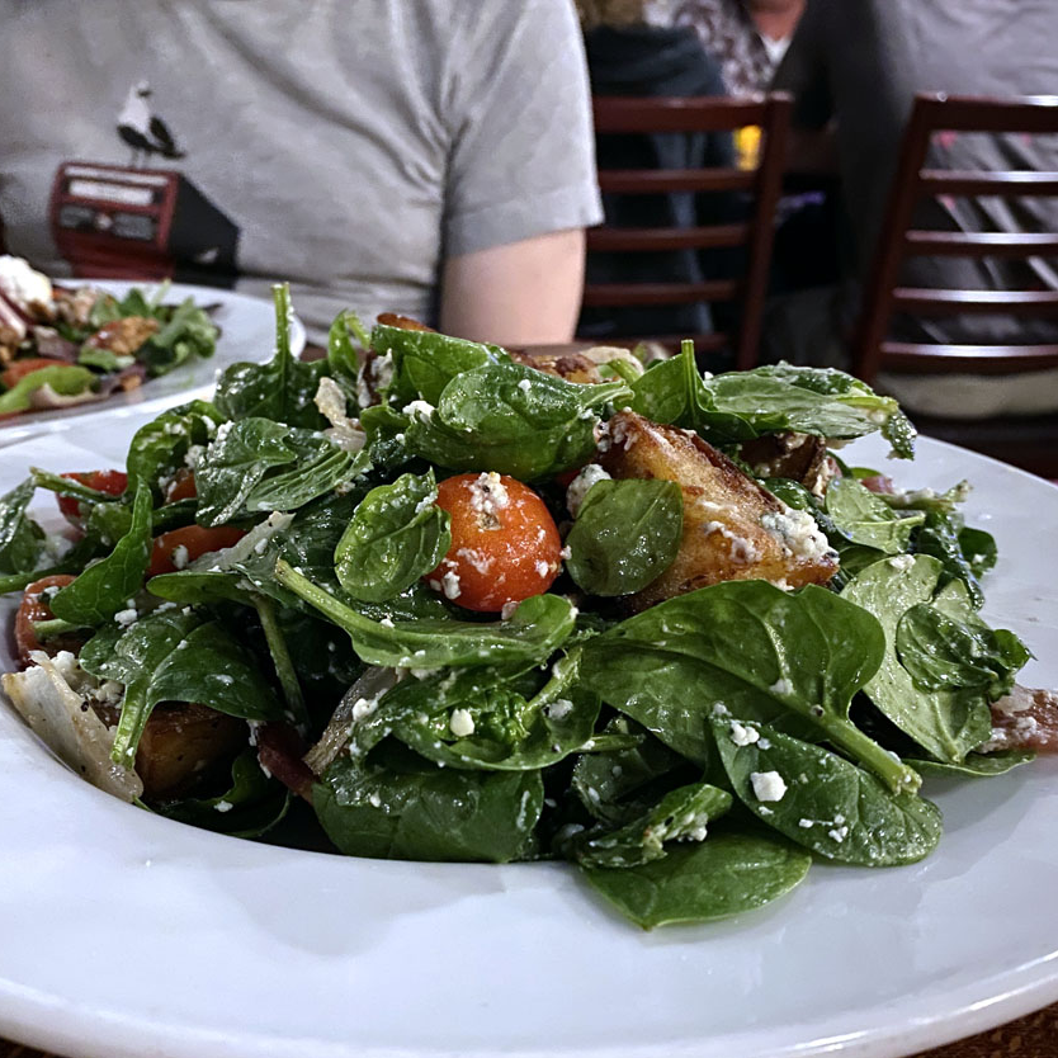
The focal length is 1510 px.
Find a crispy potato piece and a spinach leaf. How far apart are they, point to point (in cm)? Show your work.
Crispy potato piece: at (714, 513), depth ≈ 28.3 cm
Spinach leaf: at (745, 665), depth ≈ 26.6 cm
Offset across the image ≈ 2.8 cm
Depth offset = 28.3 − 26.6 = 1.7 cm
Straight-line distance = √(offset across the image² + depth offset²) = √(2.8² + 1.7²) = 3.3 cm
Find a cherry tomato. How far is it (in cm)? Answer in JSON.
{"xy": [495, 542], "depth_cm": 27.6}
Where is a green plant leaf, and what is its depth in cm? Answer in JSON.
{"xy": [704, 881], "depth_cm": 23.1}
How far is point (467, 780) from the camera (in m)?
0.254
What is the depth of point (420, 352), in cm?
31.7
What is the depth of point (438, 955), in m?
0.220
